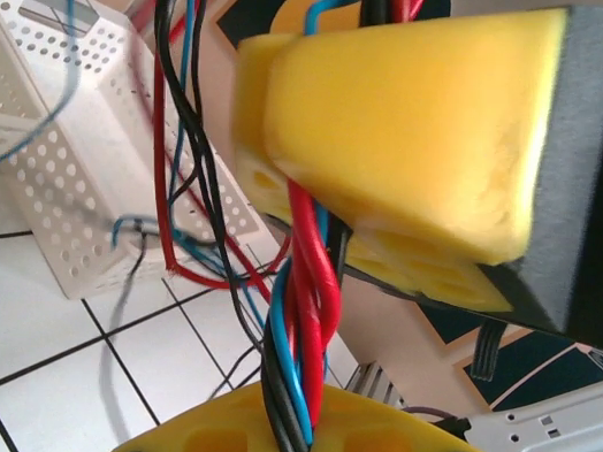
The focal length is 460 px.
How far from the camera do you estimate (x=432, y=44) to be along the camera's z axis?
57mm

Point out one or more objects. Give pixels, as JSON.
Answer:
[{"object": "cables", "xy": [305, 306]}]

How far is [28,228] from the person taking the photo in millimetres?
345

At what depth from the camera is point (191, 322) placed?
437mm

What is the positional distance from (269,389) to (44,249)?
334 mm

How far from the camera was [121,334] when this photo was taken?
1.177 feet

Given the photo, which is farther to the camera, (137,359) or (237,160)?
(137,359)

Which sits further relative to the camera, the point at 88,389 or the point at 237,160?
the point at 88,389

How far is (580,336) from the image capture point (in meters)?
0.10

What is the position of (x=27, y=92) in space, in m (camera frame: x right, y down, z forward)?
(-0.194, -0.095, 0.314)

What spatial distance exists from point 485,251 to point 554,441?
0.40 metres

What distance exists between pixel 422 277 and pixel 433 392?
72.1cm

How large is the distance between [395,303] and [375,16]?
69.7 cm

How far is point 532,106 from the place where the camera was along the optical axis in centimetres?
5.8

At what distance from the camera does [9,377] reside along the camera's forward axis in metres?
0.27

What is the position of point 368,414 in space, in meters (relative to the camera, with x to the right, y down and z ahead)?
(0.011, 0.032, 0.076)

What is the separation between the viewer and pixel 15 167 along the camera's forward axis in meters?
0.34

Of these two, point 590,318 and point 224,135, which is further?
point 224,135
